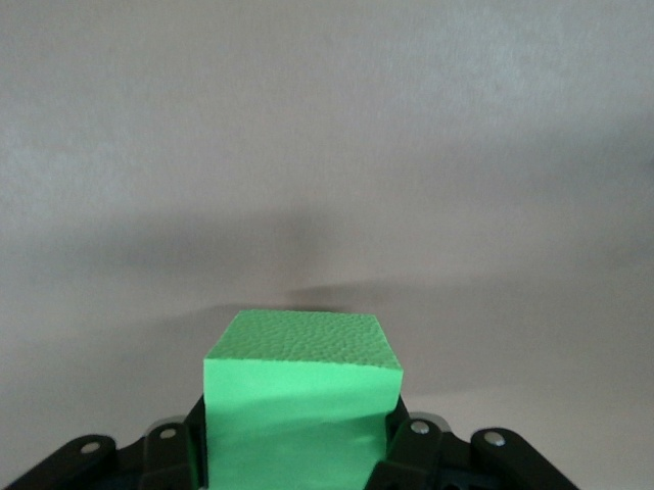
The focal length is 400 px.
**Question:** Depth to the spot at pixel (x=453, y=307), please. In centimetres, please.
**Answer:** 20.8 centimetres

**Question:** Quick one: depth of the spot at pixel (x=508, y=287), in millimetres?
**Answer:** 206 millimetres

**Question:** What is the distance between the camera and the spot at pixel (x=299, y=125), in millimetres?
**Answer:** 187 millimetres

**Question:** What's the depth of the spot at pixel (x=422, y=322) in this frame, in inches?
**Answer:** 8.3 inches

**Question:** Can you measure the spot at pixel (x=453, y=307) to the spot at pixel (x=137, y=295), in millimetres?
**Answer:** 165 millimetres

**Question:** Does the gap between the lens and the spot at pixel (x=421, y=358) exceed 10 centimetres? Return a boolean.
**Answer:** true

